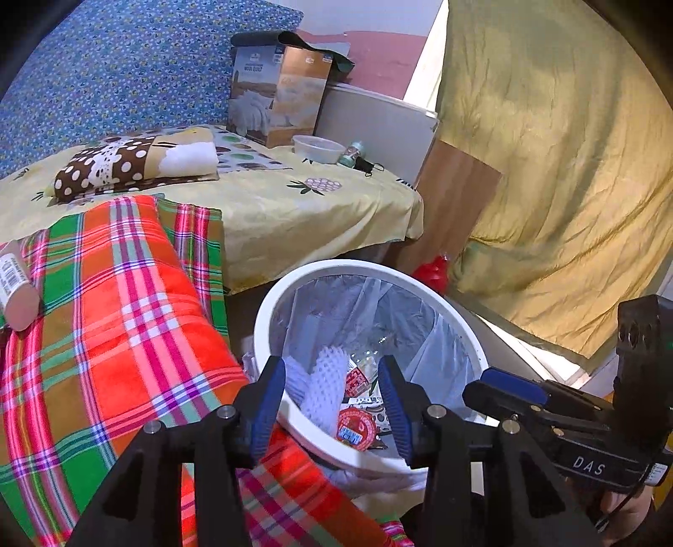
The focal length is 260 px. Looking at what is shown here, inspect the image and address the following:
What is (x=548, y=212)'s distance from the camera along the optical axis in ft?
2.285

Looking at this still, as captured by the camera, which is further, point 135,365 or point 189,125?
point 189,125

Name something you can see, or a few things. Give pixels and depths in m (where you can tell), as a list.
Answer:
- white bin (269, 303): 0.225 m
- plaid blanket (125, 303): 0.162 m
- barcode label (16, 286)

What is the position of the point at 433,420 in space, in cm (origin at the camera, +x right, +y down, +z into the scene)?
(3.2, 4.0, 7.1)

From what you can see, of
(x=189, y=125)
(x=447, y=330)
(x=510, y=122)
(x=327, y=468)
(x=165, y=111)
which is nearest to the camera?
(x=327, y=468)

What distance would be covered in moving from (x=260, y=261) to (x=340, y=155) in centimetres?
70.8

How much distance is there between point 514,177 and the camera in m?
0.730

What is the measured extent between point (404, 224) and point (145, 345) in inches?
34.46

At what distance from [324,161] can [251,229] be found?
63.8 centimetres

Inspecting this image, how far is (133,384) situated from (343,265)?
0.814 ft

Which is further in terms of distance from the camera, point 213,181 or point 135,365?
point 213,181

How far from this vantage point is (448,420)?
7.1 centimetres

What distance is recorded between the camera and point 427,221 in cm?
99.1

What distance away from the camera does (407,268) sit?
1134 mm

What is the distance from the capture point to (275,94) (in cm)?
81.3

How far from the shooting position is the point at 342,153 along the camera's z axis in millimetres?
1006

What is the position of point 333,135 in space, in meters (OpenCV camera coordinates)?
(-0.001, -0.809, 1.132)

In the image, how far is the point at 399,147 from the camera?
945 mm
